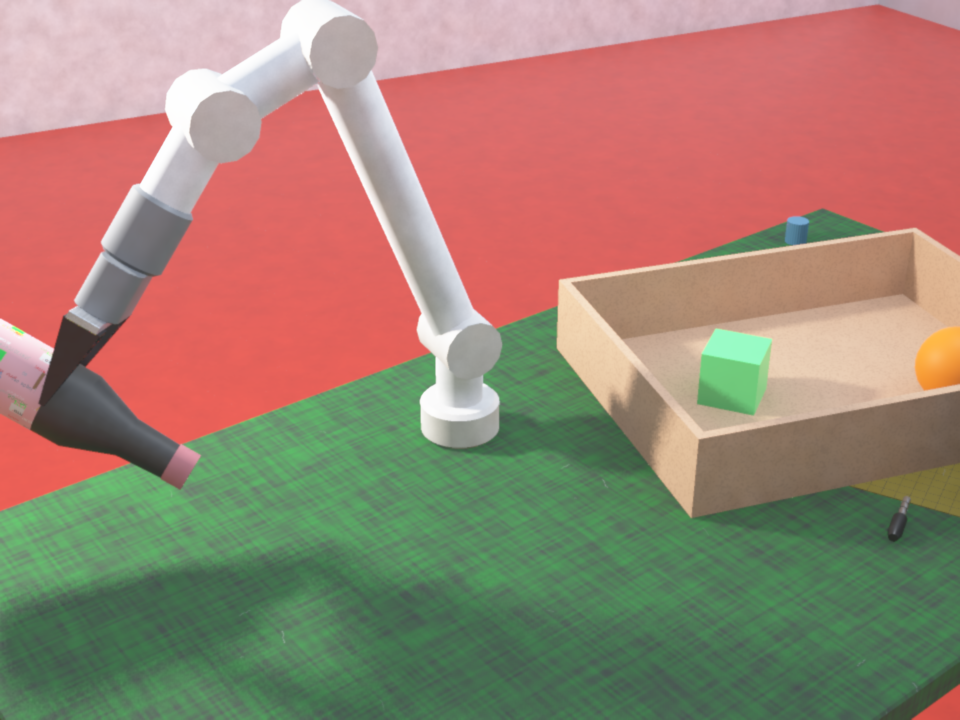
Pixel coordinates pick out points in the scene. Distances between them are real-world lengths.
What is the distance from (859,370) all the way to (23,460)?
1540mm

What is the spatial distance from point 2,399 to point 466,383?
37.9cm

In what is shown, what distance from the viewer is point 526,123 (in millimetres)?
3804

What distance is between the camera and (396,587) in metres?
0.982

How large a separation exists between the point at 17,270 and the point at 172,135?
7.102ft

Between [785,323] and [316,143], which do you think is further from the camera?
[316,143]

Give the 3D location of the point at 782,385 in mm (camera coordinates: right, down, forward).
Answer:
(284, 24, 1234)

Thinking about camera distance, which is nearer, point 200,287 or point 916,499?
point 916,499

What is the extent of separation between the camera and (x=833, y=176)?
11.265ft

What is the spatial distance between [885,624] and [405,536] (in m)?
0.366

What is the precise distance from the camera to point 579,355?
124.7cm

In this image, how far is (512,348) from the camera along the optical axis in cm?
130.7

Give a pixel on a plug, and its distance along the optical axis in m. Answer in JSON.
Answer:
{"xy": [899, 521], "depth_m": 1.034}

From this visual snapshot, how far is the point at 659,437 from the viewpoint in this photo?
3.585 ft

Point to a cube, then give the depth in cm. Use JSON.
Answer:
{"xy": [734, 371], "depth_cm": 117.4}

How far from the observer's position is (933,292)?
4.433 feet

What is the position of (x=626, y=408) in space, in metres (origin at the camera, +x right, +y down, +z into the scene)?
(0.128, 0.043, 1.153)

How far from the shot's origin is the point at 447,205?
3265mm

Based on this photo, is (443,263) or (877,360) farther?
(877,360)
